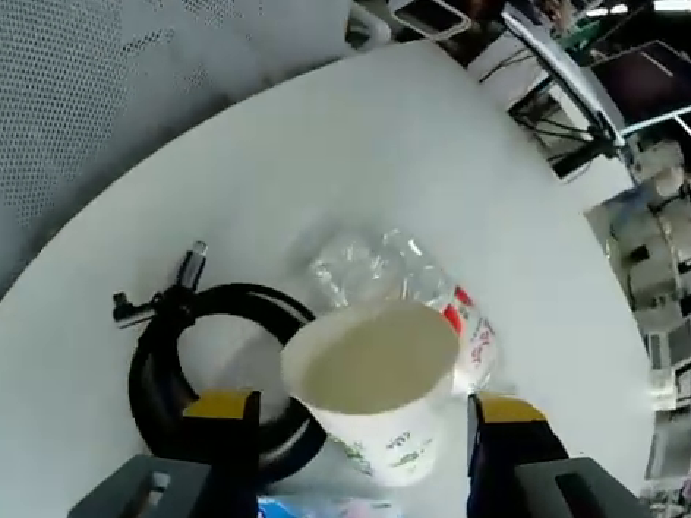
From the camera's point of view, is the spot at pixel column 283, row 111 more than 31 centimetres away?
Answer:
no
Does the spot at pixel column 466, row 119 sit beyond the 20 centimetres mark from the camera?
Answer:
yes
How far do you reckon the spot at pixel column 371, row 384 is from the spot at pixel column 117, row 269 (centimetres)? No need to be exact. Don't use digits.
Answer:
fifteen centimetres
